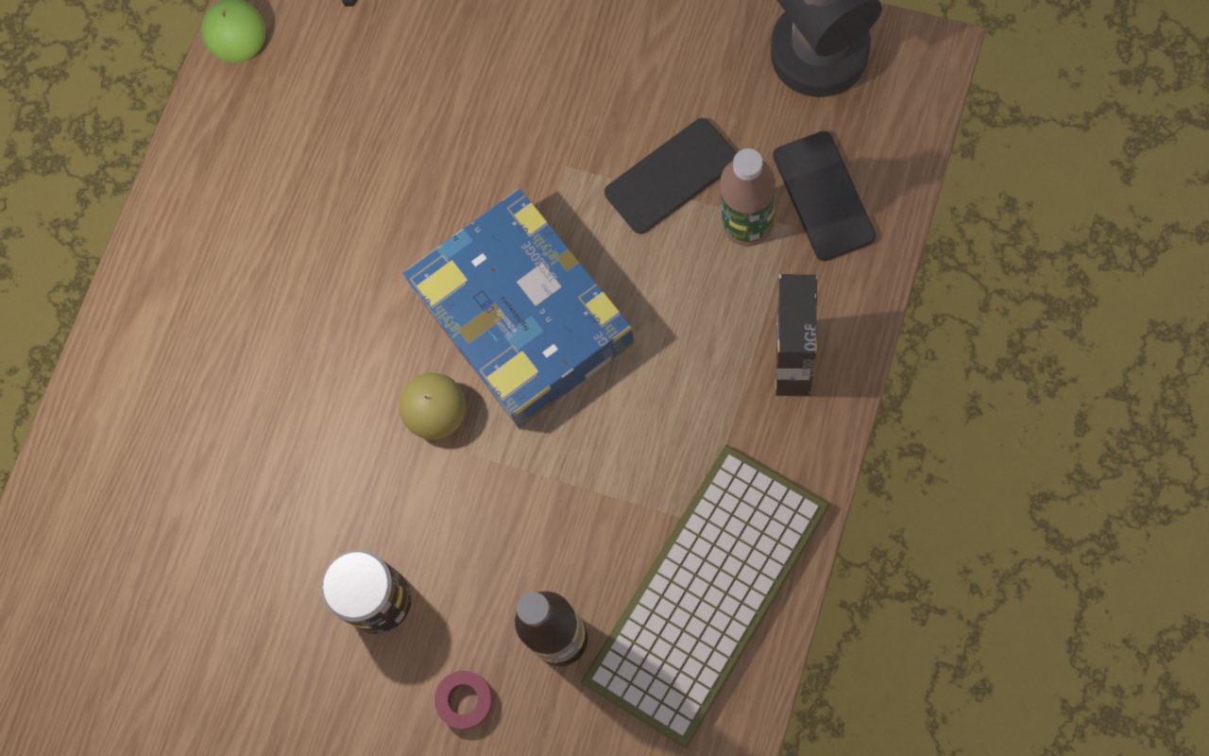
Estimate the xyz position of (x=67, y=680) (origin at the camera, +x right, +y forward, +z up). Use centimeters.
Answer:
(-58.7, 175.2, -33.1)

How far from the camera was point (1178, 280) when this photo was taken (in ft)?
8.317

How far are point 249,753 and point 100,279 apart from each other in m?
0.585

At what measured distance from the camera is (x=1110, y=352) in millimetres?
2512

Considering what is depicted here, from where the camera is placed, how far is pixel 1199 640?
2.379m

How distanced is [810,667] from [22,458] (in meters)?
1.190

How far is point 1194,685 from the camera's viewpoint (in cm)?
236.2

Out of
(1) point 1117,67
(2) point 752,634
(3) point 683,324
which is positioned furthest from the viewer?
(1) point 1117,67

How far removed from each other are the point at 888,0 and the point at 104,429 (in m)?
1.541

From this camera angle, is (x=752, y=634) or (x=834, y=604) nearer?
(x=752, y=634)

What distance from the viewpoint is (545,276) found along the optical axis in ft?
5.802

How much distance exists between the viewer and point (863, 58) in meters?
1.840

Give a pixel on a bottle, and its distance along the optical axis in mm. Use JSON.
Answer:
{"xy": [747, 198], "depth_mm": 1702}

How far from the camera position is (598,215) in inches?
72.83

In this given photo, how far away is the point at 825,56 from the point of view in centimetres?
177.1

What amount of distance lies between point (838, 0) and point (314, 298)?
67.8 centimetres

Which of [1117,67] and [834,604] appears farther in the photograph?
[1117,67]

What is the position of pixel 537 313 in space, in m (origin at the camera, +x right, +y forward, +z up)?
(-0.073, 1.757, 0.071)
